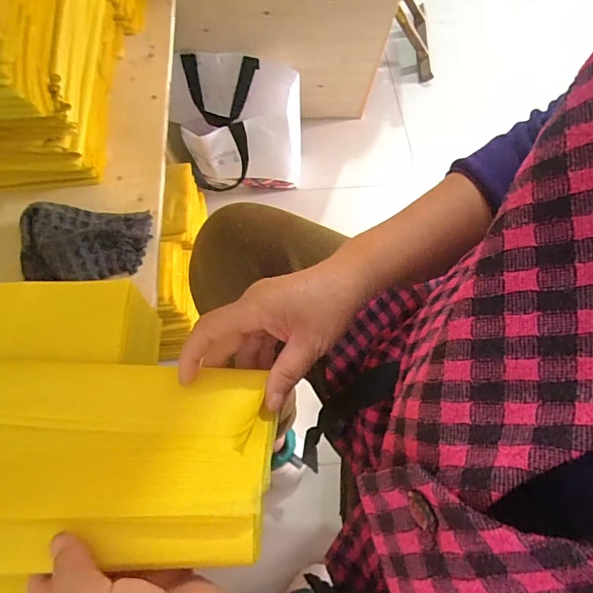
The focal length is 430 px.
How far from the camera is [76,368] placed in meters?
0.32

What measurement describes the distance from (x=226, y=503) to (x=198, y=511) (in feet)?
0.05

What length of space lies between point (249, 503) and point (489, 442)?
143 millimetres

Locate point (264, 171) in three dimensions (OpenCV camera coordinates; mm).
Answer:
(-67, -276, 955)

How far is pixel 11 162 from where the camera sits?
1.421 ft

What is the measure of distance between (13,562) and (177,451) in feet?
0.32

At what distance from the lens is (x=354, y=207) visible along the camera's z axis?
3.602 feet

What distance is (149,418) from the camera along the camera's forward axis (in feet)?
0.96

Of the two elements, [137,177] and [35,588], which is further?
[137,177]

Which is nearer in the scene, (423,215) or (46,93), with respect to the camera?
(423,215)

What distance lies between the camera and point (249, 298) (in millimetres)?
291

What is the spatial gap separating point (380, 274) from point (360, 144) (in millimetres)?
904

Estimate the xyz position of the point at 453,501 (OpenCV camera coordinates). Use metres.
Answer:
(0.052, 0.068, 0.140)

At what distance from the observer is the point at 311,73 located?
94.6cm

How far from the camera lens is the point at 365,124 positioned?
3.734ft

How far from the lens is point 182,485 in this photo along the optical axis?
25.1cm

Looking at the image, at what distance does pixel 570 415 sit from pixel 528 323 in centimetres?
3.2

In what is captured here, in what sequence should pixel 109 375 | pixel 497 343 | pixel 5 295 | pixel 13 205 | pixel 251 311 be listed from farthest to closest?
pixel 13 205 > pixel 5 295 > pixel 109 375 > pixel 251 311 > pixel 497 343

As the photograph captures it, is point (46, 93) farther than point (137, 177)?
No

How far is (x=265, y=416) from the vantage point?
0.29 metres

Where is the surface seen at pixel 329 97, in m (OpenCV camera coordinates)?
(0.083, -0.482, 1.035)

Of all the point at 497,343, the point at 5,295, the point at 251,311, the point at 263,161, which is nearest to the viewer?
the point at 497,343

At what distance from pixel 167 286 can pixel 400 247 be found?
537 mm
